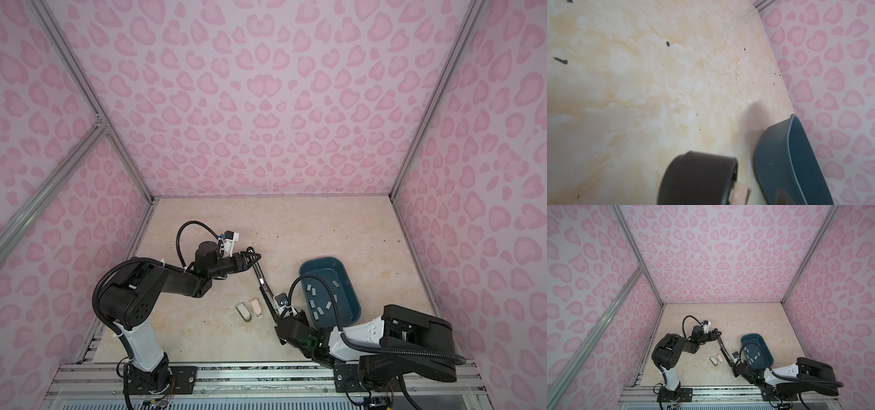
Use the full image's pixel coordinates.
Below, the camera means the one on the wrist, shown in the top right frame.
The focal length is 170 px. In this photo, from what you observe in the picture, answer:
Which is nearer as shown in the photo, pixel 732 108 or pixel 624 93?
pixel 624 93

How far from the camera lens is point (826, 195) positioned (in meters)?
0.347

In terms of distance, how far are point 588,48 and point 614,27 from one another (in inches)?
1.38

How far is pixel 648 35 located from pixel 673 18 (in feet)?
0.204

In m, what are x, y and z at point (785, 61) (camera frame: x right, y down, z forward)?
(0.311, -0.159, 0.672)

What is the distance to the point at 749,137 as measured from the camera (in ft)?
0.947

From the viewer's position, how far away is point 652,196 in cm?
14.1

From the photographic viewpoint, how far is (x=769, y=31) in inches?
27.33

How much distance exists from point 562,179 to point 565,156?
1.2 centimetres

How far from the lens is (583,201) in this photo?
112 mm

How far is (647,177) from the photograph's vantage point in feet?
0.474

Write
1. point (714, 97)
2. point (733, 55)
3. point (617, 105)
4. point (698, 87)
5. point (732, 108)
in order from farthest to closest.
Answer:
point (733, 55)
point (732, 108)
point (714, 97)
point (698, 87)
point (617, 105)

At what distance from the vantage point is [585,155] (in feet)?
0.394

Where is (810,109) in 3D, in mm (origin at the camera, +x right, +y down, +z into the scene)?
(401, 27, 638)

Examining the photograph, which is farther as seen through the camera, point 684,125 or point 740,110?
point 740,110

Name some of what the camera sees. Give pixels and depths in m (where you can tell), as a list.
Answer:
- blue tray (780, 161): 0.229 m
- stapler (694, 187)

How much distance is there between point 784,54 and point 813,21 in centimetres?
14.8

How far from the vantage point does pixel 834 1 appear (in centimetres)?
55.4
